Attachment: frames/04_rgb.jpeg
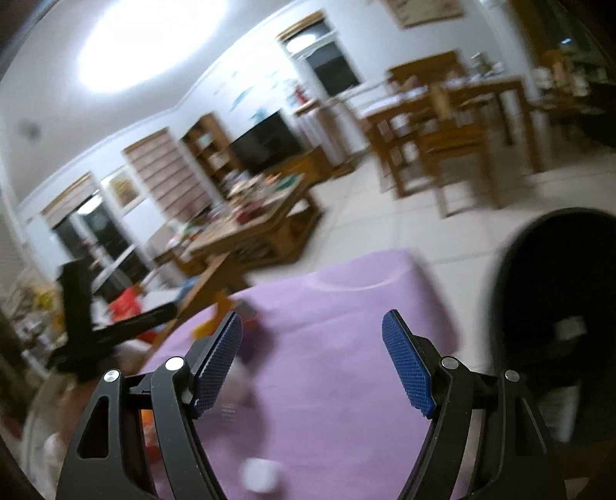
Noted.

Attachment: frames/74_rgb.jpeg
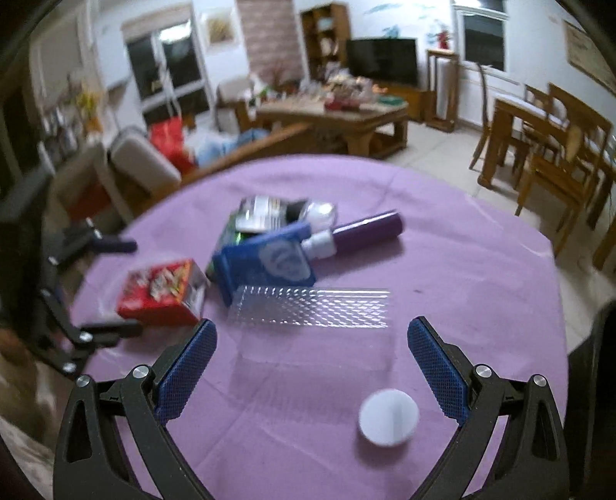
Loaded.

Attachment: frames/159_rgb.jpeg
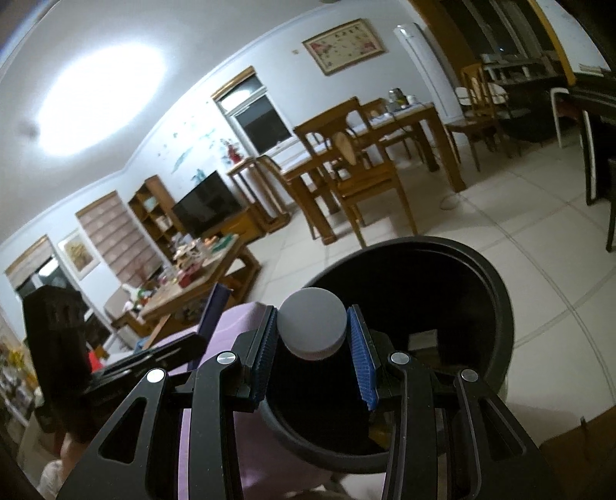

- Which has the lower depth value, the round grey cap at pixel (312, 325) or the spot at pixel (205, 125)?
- The round grey cap at pixel (312, 325) is the nearer one.
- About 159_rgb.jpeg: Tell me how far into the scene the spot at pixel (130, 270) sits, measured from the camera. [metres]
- Maybe 3.34 m.
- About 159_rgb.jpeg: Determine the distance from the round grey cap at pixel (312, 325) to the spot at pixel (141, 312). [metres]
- The distance is about 3.09 m.
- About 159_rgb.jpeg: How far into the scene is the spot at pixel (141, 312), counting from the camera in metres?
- Estimated at 2.33 m.
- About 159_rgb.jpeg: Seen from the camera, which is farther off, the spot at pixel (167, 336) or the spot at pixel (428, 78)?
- The spot at pixel (428, 78) lies farther out.
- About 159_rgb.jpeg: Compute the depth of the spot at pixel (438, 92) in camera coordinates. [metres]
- Close to 2.28 m.
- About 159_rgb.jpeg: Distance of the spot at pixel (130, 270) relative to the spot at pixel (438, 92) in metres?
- Roughly 5.57 m in a straight line.
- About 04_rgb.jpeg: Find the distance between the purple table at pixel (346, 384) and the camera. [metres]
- The purple table at pixel (346, 384) sits about 0.19 m away.
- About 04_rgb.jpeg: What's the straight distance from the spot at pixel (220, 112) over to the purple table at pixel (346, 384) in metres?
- I get 4.60 m.
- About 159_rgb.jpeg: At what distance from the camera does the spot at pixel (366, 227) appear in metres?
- The spot at pixel (366, 227) sits about 2.08 m away.
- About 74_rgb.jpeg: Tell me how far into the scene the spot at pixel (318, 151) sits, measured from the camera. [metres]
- About 1.07 m from the camera.
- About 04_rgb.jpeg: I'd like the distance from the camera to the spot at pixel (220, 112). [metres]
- Approximately 3.51 m.
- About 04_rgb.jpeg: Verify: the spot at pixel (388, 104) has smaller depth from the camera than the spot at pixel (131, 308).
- yes
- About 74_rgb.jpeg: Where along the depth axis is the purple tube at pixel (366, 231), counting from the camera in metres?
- I'd say 0.21 m.
